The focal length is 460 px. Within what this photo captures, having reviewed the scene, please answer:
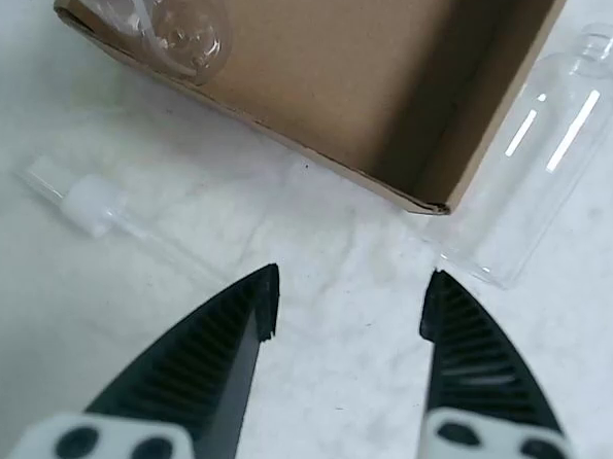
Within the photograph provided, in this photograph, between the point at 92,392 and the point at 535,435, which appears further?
the point at 92,392

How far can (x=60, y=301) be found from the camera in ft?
0.728

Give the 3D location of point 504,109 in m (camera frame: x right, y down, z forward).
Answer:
(0.071, -0.043, 0.166)

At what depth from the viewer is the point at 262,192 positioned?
8.85 inches

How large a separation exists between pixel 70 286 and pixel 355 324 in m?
0.137

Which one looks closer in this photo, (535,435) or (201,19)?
(535,435)

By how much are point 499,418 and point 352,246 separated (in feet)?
0.488

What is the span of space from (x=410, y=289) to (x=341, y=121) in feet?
0.289

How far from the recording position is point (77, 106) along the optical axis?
223 millimetres

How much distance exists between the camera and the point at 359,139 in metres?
0.224

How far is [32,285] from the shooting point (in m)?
0.222

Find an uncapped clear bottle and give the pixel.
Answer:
[533,161]

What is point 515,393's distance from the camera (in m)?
0.085

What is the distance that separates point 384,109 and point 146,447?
0.618ft

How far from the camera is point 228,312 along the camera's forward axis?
4.49 inches

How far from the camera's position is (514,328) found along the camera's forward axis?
0.226 m

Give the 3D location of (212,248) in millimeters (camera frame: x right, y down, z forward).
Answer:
(-45, 9, 224)
